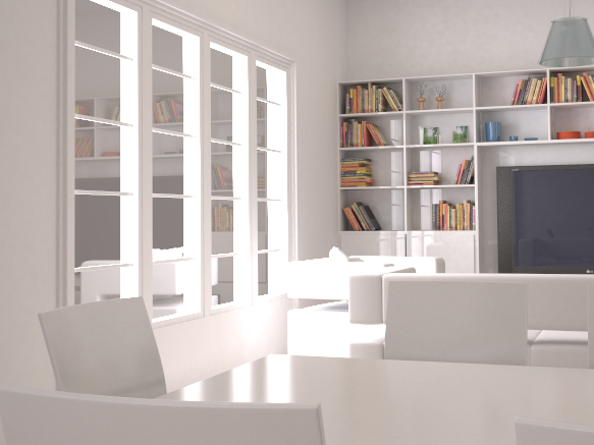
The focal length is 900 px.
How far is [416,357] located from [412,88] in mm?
6082

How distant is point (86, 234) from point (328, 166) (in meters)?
3.97

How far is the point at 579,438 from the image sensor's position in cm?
96

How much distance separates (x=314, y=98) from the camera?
8171mm

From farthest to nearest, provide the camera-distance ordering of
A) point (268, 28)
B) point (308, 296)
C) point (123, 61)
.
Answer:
point (268, 28) → point (308, 296) → point (123, 61)

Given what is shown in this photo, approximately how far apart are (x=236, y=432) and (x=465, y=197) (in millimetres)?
7749

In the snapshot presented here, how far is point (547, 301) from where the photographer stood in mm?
4408

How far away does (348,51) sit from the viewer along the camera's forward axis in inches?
360

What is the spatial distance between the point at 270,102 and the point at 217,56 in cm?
99

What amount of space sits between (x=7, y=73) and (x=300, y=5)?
408 cm

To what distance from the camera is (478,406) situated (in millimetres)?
2041

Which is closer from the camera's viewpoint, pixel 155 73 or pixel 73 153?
pixel 73 153

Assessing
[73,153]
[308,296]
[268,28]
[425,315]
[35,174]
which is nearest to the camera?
[425,315]

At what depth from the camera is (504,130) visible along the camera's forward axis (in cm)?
851

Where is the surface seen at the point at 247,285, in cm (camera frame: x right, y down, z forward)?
(-37, 47, 681)

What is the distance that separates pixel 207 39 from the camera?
6.14m

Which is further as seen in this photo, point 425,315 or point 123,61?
point 123,61

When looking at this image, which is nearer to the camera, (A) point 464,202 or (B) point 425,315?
(B) point 425,315

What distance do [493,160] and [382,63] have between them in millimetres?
1502

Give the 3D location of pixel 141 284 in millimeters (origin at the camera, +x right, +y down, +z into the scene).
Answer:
(-914, 363, 5332)

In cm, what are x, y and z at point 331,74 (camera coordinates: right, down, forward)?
(33, -142, 864)

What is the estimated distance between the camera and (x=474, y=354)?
9.84 ft

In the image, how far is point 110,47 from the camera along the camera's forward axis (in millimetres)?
5102
